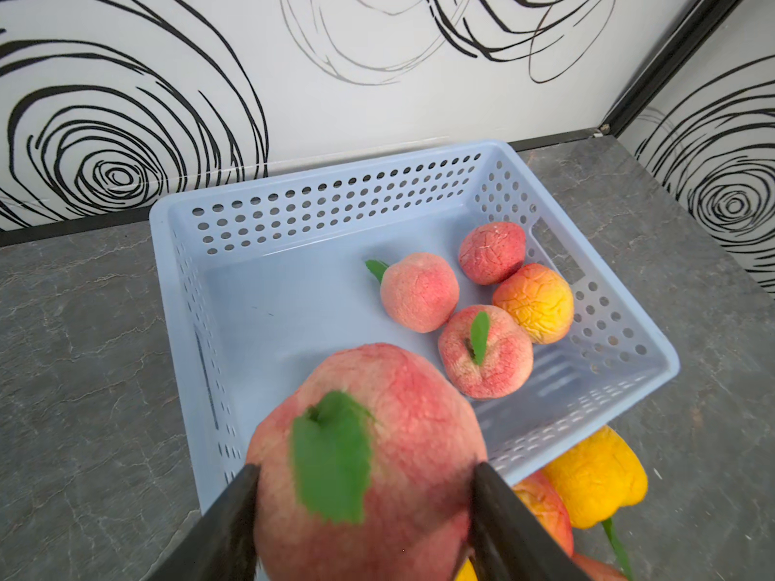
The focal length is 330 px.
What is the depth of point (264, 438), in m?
0.089
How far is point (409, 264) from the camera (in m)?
0.275
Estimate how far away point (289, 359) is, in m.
0.281
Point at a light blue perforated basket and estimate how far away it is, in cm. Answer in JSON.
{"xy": [262, 247], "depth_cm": 31.5}
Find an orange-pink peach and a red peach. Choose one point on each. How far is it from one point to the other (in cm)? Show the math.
Orange-pink peach: pixel (420, 291), depth: about 26.7 cm
Red peach: pixel (491, 380), depth: about 25.0 cm
Gap across the image: about 8.2 cm
Depth gap = 26.7 - 25.0 = 1.7 cm
Total distance = sqrt(gap across the image^2 + depth gap^2) = sqrt(8.2^2 + 1.7^2) = 8.4 cm
